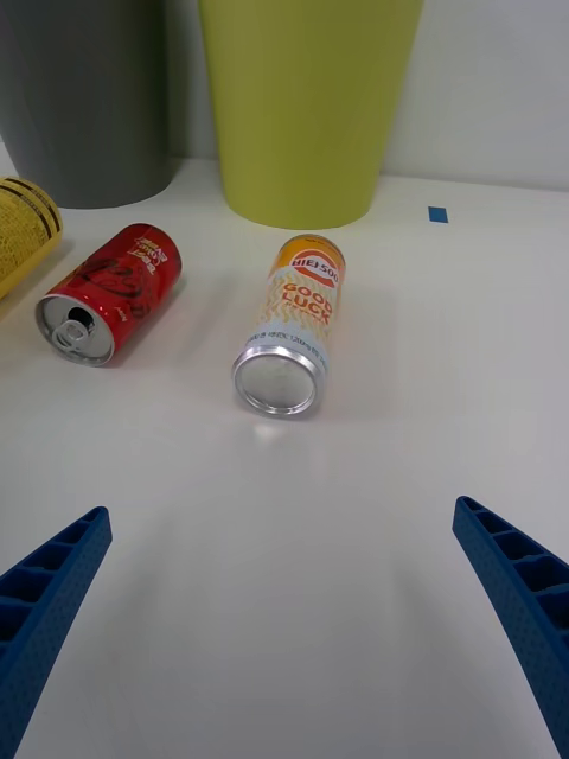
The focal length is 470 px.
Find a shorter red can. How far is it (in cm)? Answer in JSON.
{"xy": [109, 289], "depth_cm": 28.0}
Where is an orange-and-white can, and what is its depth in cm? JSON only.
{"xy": [295, 321], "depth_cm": 25.6}
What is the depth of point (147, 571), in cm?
20.5
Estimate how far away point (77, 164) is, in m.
0.432
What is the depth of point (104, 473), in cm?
24.1
